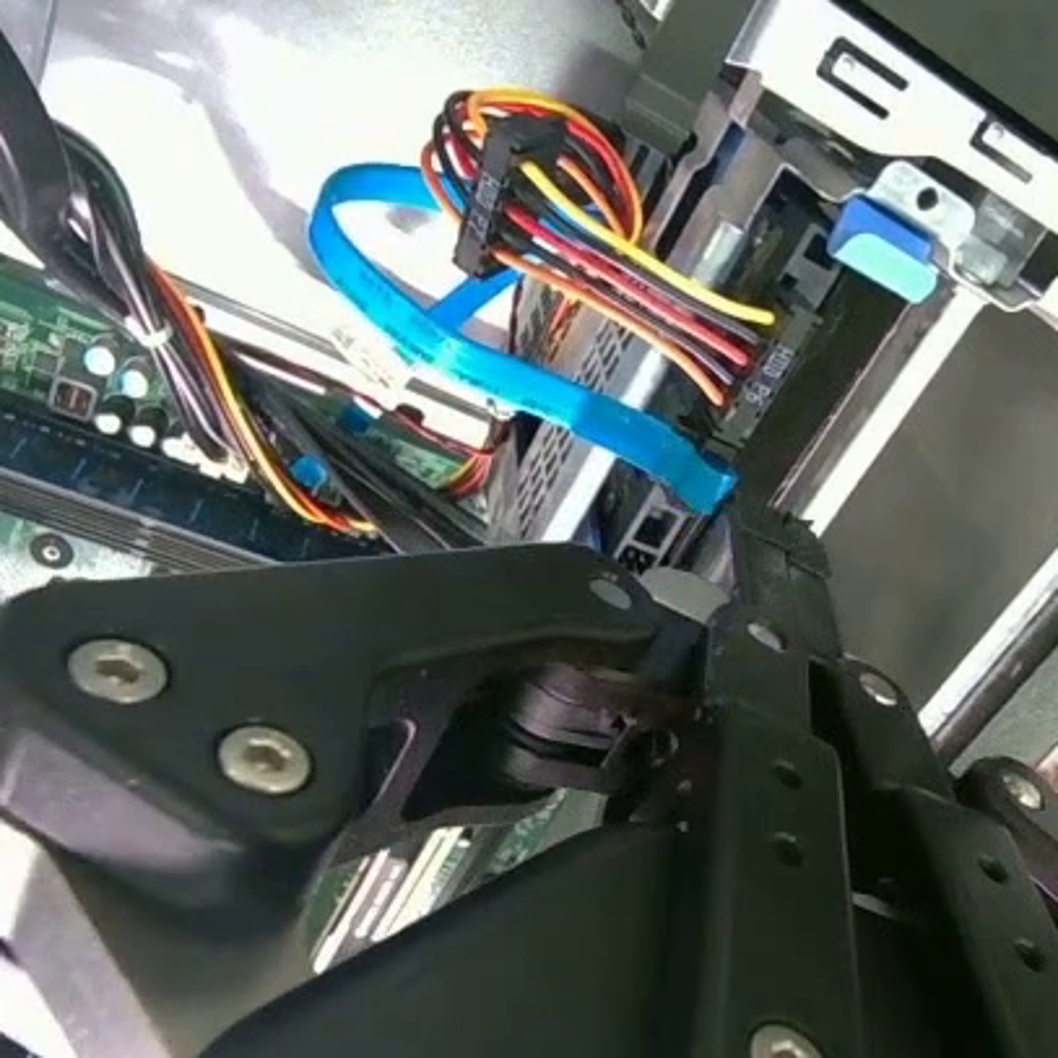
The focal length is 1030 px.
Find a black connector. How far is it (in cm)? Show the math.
Position in the image: (516, 141)
Edge pixels: (468, 271), (533, 118)
Span in the image = √((533 − 468)² + (271 − 118)²) = 166 px
Real span ≈ 2.5 cm
Distance = focal length × real span / span in the image = 1030 × 2.5 / 166 = 15.5 cm
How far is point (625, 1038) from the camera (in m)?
0.070
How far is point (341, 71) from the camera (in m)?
0.270
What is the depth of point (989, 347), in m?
0.256
